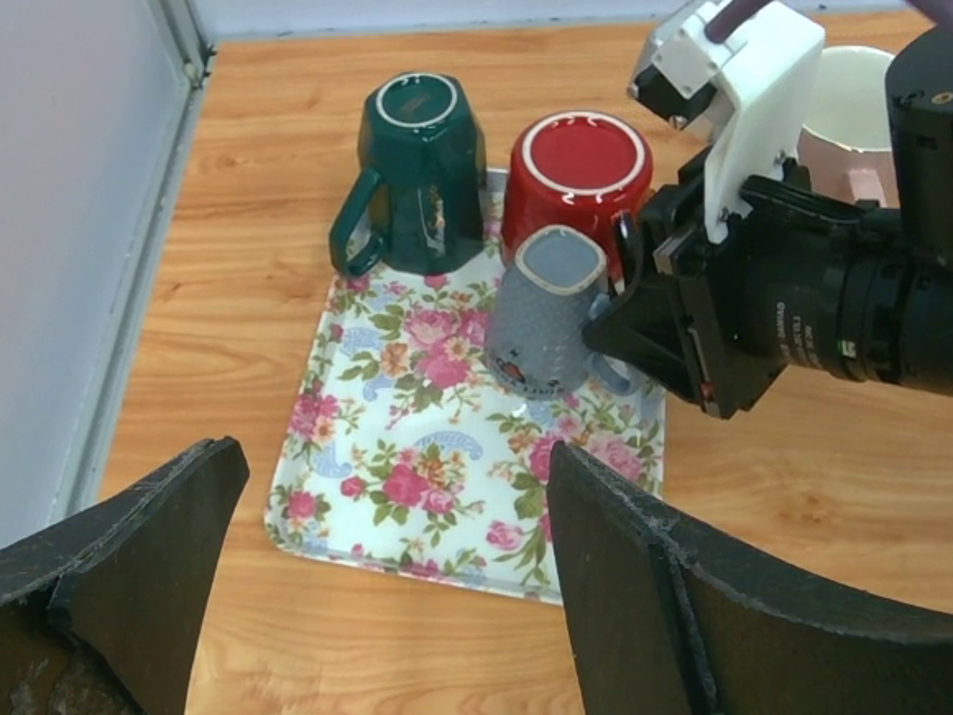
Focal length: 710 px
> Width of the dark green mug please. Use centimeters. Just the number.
7.9
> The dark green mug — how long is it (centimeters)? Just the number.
12.5
